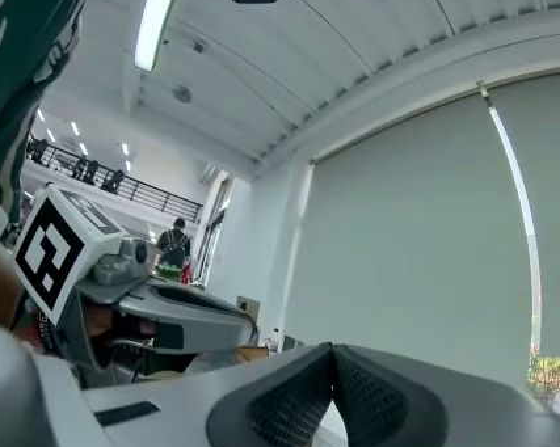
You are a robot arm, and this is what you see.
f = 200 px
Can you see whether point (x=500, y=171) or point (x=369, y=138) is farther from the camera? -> Point (x=369, y=138), I'd say.
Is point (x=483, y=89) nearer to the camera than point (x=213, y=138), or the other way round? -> Point (x=483, y=89) is closer to the camera.
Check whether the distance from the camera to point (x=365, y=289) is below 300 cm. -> Yep.
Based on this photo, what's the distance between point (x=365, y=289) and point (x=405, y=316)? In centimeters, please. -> Somewhere around 36.1 cm.
